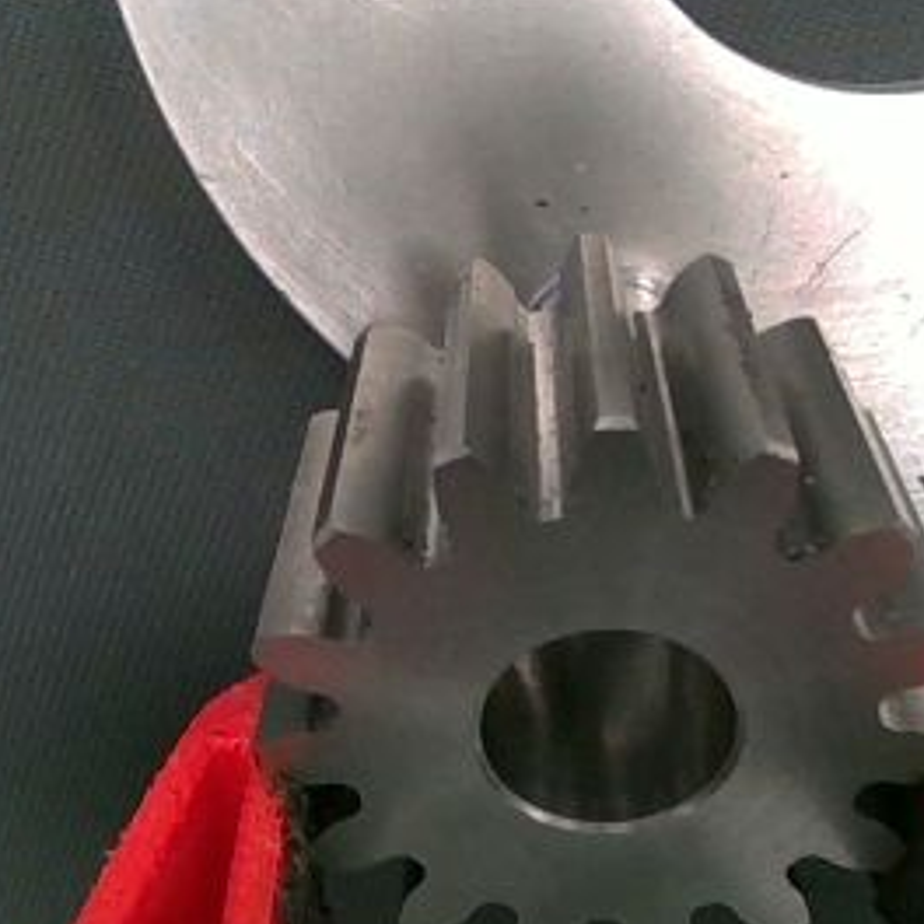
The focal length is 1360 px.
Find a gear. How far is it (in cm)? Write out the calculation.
Location: (610, 750)
Endpoints: (292, 769), (890, 470)
Size in the image = √((890 - 292)² + (769 - 470)²) = 669 px
Actual size ≈ 3.9 cm
Depth = focal length · actual size / size in the image = 1360 · 3.9 / 669 = 7.9 cm
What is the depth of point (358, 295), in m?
0.125
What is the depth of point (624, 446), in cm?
7.1
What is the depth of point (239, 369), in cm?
13.3
